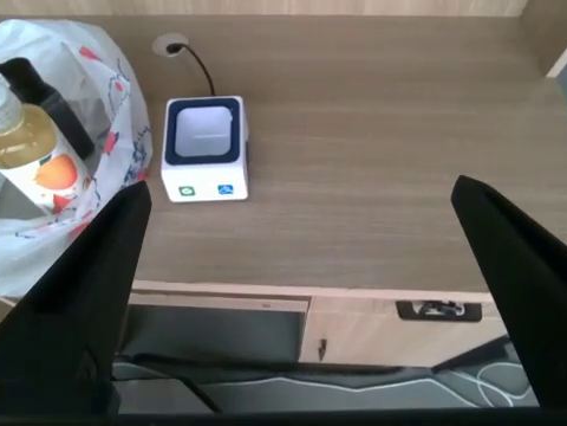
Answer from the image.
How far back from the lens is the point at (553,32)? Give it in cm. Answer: The distance from the camera to the point at (553,32) comes out to 55.3cm.
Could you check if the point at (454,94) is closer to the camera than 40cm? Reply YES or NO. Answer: NO
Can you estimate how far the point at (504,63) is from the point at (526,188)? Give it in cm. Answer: The direct distance between the point at (526,188) and the point at (504,63) works out to 23.0cm.
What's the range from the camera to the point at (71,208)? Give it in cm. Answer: The point at (71,208) appears at a camera distance of 41.1cm.
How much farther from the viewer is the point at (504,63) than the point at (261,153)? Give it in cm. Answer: How much farther the point at (504,63) is than the point at (261,153) from the camera: 8.9cm.
